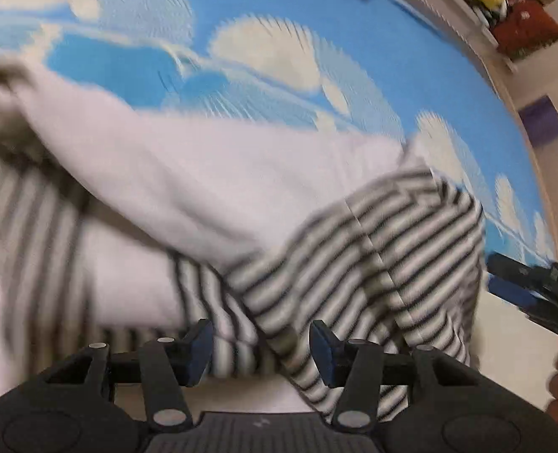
### How far back from the lens is the spot at (20,197) (metres)?
0.139 m

### Guess how far the spot at (42,354) is from the lens. Measure in metres.
0.121 m

### Say the depth of the spot at (288,15). Measure in metres.
0.346 m

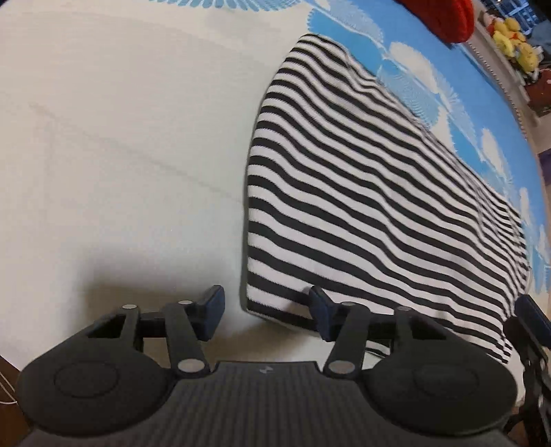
### How far back from the lens is the spot at (338,174) (metres)?
0.191 m

### Guess how far the spot at (381,416) is from the lens. Measure in metres.
0.040 m

### Say the depth of the spot at (282,309). Measure in metres.
0.167 m

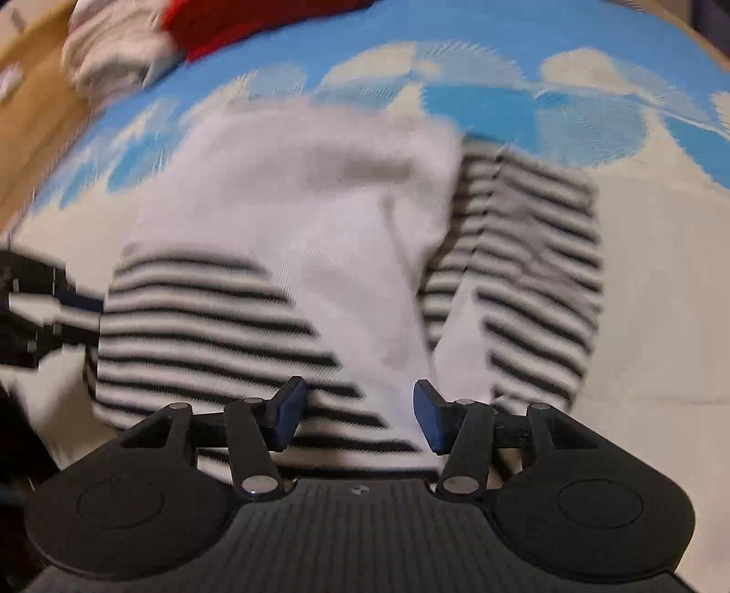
### How far back from the lens is the spot at (246,513) (metres)?
0.049 m

### Guess how far the spot at (409,75) is from the lens. Measure in metres.
0.378 m

### Say the depth of the spot at (616,423). Measure in metres.
0.154 m

